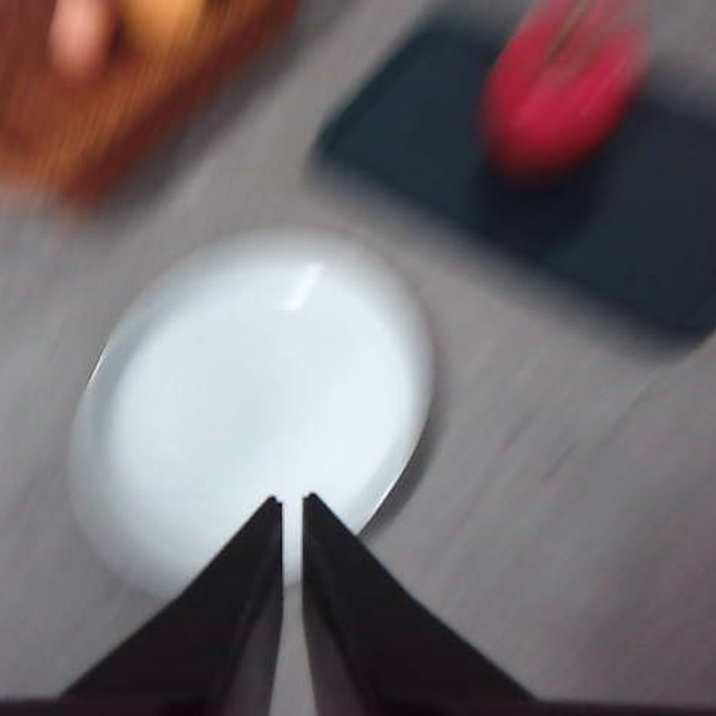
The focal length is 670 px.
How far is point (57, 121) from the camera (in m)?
0.51
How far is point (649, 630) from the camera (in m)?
0.29
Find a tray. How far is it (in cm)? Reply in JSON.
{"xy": [636, 209], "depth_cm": 38.9}
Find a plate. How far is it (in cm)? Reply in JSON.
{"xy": [248, 404], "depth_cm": 37.3}
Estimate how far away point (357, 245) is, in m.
0.42
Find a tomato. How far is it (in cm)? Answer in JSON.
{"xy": [561, 94], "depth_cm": 36.0}
